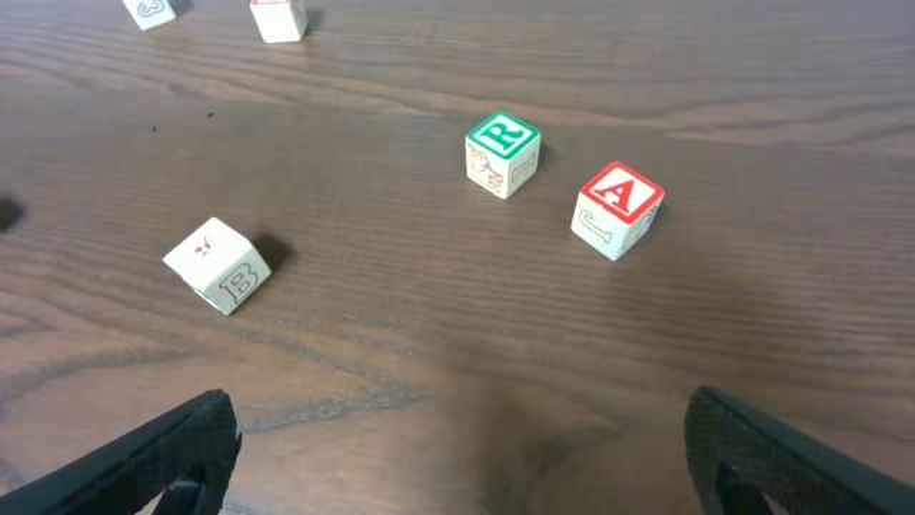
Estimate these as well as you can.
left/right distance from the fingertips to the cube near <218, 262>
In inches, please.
4.3in left, more or less.
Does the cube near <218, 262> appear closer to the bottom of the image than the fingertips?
No.
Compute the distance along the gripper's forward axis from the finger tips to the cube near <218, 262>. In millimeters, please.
That'd be 119mm.
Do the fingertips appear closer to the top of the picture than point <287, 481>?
Yes.
